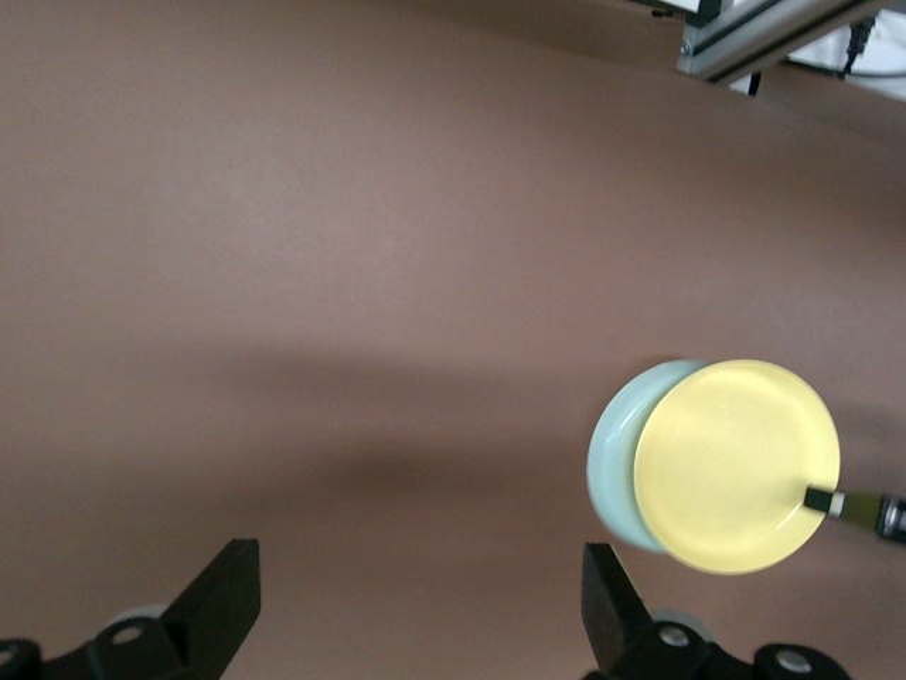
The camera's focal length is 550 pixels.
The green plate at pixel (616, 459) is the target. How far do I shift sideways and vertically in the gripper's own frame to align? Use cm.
The sideways and vertical offset from the gripper's axis to the green plate at pixel (616, 459) is 14.1 cm to the right and 5.6 cm down.
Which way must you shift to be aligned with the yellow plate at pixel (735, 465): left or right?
Relative to the end effector, the yellow plate at pixel (735, 465) falls on the right.
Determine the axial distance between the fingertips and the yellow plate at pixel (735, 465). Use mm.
Moving straight along its axis, the tool tip reaches the level of the yellow plate at pixel (735, 465) after 279 mm.
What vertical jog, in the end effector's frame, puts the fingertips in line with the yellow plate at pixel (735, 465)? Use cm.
The up/down move of the end effector in its own frame that lines it up with the yellow plate at pixel (735, 465) is 6.0 cm down.
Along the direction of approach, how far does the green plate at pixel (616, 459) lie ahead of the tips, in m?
The forward offset of the green plate at pixel (616, 459) from the gripper's fingertips along the gripper's axis is 0.284 m.
